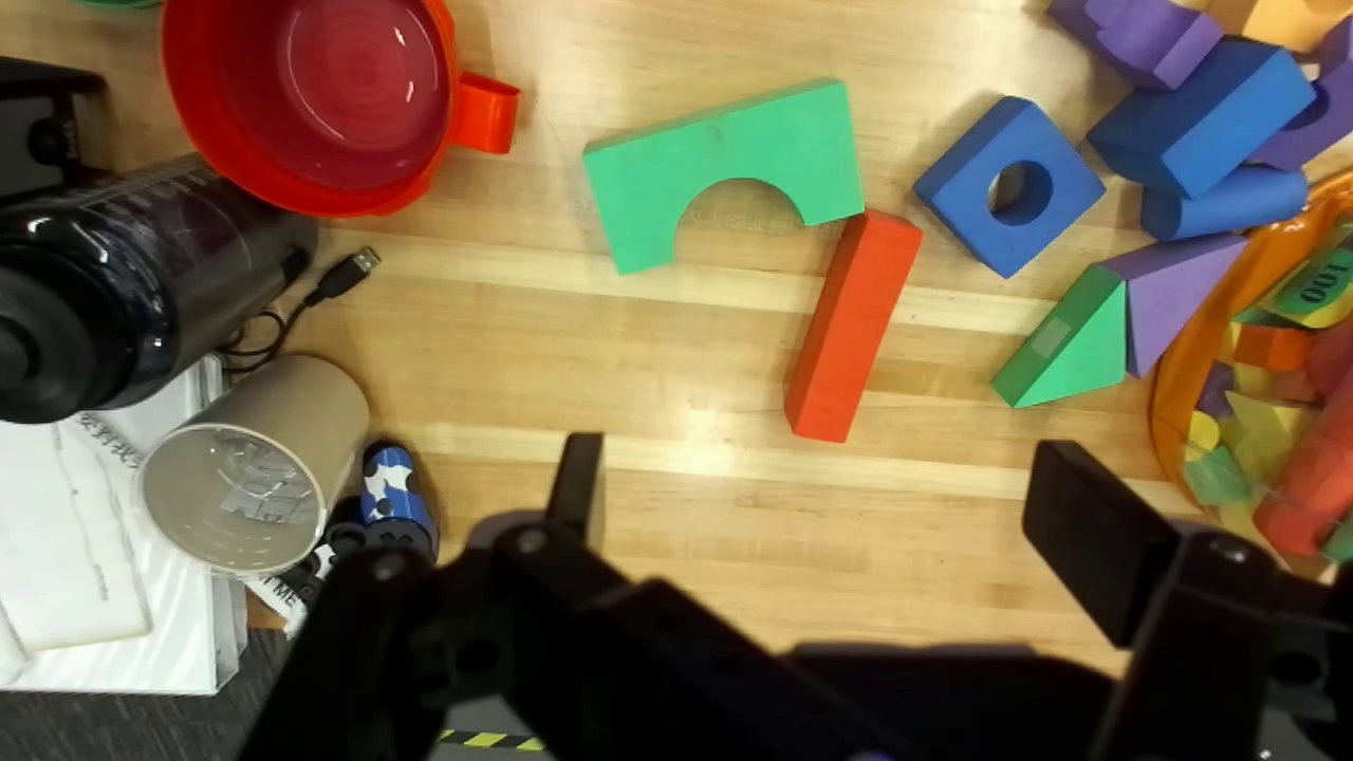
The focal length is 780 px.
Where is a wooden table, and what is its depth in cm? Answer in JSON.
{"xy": [475, 337], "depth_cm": 51.1}
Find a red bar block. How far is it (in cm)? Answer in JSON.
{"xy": [853, 329], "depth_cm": 48.2}
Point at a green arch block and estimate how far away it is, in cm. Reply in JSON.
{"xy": [728, 158], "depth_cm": 43.5}
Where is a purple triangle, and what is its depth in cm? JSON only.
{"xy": [1174, 296], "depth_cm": 48.8}
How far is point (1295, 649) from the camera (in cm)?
11.0
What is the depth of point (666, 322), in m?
0.513
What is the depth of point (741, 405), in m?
0.541
